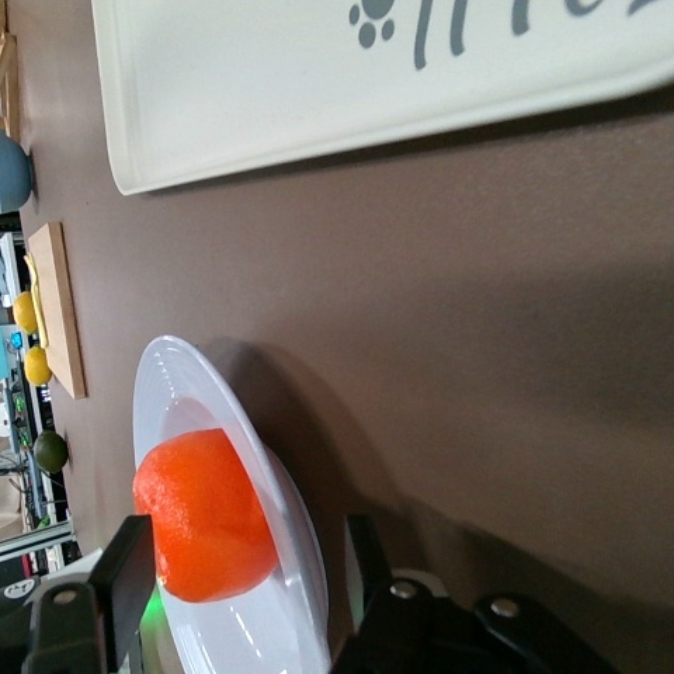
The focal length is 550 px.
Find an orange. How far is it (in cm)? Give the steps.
Pixel: (216, 553)
Edge pixels: (175, 439), (228, 597)
Span in pixels = sqrt((228 - 175)^2 + (597 - 439)^2) = 167 px
True span ≈ 6.9 cm
Distance = focal length * true span / span in pixels = 550 * 6.9 / 167 = 22.7 cm
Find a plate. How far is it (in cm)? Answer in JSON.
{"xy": [267, 631], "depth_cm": 26.5}
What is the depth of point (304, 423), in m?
0.219
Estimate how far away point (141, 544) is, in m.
0.144
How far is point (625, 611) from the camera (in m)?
0.112
